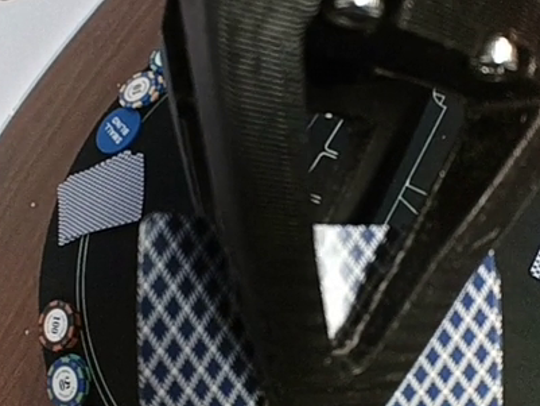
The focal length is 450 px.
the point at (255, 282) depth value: 5.6 cm
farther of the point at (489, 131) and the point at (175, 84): the point at (175, 84)
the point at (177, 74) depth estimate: 9.3 cm
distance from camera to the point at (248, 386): 6.7 cm
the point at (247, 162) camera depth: 5.0 cm
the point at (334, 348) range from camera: 6.7 cm
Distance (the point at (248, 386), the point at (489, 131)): 5.5 cm
